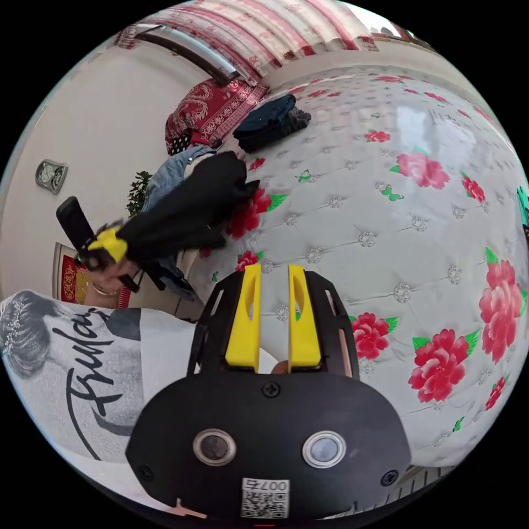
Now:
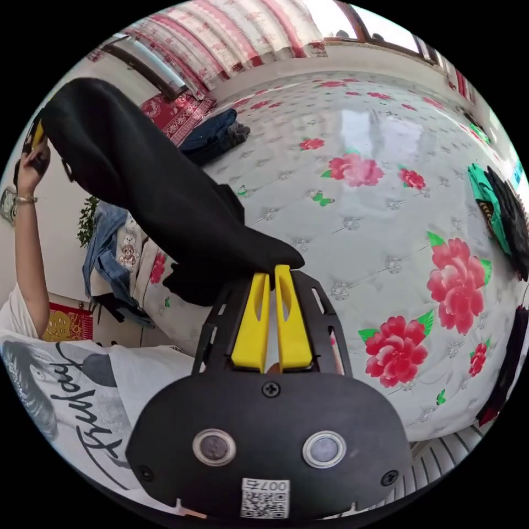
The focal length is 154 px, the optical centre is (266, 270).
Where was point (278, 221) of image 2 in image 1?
[345, 210]
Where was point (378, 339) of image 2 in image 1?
[428, 350]
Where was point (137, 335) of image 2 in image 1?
[173, 305]
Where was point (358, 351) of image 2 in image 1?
[406, 359]
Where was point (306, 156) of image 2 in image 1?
[372, 148]
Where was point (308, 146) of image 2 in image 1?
[375, 139]
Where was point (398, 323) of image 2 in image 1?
[448, 337]
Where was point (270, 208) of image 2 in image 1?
[336, 195]
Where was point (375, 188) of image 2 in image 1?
[442, 191]
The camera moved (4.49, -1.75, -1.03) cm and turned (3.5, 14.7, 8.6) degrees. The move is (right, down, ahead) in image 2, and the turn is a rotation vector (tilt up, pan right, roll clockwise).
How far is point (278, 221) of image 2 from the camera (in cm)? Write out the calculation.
Match in image 1: (345, 210)
Lens distortion: too large to triangulate
Estimated depth ≈ 36.7 cm
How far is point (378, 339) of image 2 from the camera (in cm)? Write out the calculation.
Match in image 1: (428, 350)
Lens distortion: too large to triangulate
Estimated depth ≈ 22.4 cm
